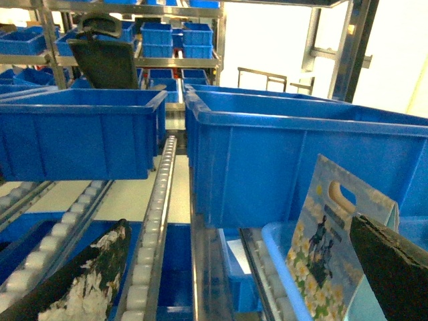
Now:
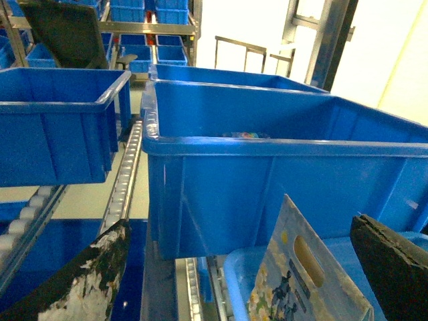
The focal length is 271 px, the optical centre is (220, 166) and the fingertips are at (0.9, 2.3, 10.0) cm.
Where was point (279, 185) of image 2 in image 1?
[310, 160]
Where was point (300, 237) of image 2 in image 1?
[334, 182]
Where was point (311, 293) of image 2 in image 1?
[345, 222]
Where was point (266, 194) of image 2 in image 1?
[298, 169]
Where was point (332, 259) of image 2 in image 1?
[362, 183]
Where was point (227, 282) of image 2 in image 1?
[266, 244]
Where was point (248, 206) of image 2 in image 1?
[283, 178]
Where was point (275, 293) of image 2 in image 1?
[311, 241]
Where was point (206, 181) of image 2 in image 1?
[248, 151]
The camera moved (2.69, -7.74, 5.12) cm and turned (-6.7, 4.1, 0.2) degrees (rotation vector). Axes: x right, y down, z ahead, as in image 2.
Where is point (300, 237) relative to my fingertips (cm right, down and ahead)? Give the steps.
In image 1: (334, 182)
Lens distortion: small
Without the rotation = (334, 182) rotated by (6.7, -4.1, -0.2) degrees = (312, 150)
Disparity in y = 150 − 237 = -87 px
Pixels from centre = 150 − 166 = -16 px
Depth = (focal length × move down − pixels from centre × move ahead) ÷ disparity = (271 × (-7.74) − (-16) × 5.12) ÷ (-87) = (-2097.54 − (-81.92)) ÷ (-87) = -2015.62 ÷ (-87) = 23.2 cm
Right of the camera = (x − centre x) × depth ÷ focal length = (300 − 220) × 23.2 ÷ 271 = 6.8 cm
Down from the camera = (y − centre y) × depth ÷ focal length = (237 − 166) × 23.2 ÷ 271 = 6.1 cm
Offset = (right, down, depth) − fingertips = (6.8, 6.1, 23.2) − (0.9, 2.3, 10.0) = (5.9, 3.8, 13.2) cm
Is that point where the fingertips would close? no
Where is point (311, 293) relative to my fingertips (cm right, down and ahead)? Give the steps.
In image 1: (345, 222)
Lens distortion: small
Without the rotation = (345, 222) rotated by (6.7, -4.1, -0.2) degrees = (320, 188)
Disparity in y = 188 − 293 = -105 px
Pixels from centre = 188 − 166 = 22 px
Depth = (focal length × move down − pixels from centre × move ahead) ÷ disparity = (271 × (-7.74) − 22 × 5.12) ÷ (-105) = (-2097.54 − 112.64) ÷ (-105) = -2210.18 ÷ (-105) = 21.0 cm
Right of the camera ≈ 7.1 cm
Down from the camera ≈ 10.0 cm
Offset = (right, down, depth) − fingertips = (7.1, 10.0, 21.0) − (0.9, 2.3, 10.0) = (6.2, 7.7, 11.0) cm
Is that point where the fingertips would close? no
